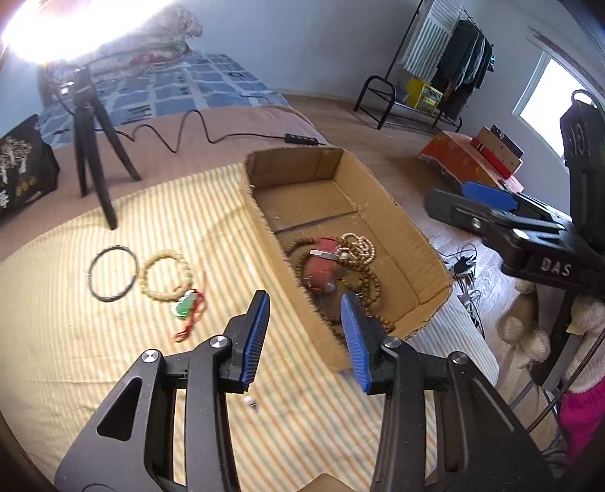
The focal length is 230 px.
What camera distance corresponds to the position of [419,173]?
4.231 feet

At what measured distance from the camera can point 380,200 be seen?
0.306 m

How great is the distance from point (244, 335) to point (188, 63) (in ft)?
4.100

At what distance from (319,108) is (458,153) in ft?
3.346

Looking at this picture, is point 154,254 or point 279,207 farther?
point 279,207

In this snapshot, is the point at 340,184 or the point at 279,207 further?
the point at 340,184

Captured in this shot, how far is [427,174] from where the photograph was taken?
133.0 cm

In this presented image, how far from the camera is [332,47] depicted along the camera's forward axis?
1.338m

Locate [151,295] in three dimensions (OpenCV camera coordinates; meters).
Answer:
(-0.150, 0.055, 0.189)

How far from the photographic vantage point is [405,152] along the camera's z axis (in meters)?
1.443

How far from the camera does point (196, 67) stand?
74.5 centimetres

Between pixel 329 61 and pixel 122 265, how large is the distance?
6.361ft

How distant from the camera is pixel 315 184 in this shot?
0.352 m

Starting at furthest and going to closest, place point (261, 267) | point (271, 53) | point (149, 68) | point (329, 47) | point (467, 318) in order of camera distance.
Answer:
1. point (329, 47)
2. point (271, 53)
3. point (149, 68)
4. point (467, 318)
5. point (261, 267)

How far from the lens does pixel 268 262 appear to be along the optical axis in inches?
9.94

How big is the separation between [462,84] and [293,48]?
1554 millimetres

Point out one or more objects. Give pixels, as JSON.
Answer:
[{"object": "striped cloth", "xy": [114, 360]}]

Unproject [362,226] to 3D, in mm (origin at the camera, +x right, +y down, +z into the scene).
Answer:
(85, -17, 326)
